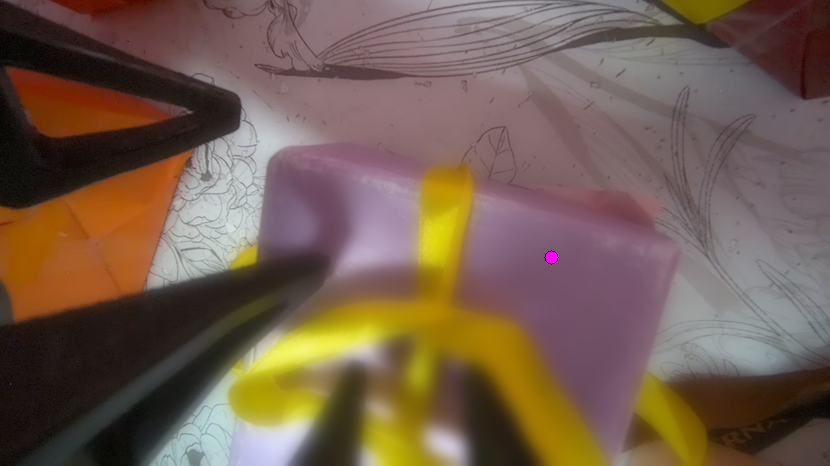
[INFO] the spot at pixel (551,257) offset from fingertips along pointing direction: 1.5 cm
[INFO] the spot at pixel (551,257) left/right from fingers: 4.2 cm to the right
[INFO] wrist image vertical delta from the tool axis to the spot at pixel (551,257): 3.2 cm up
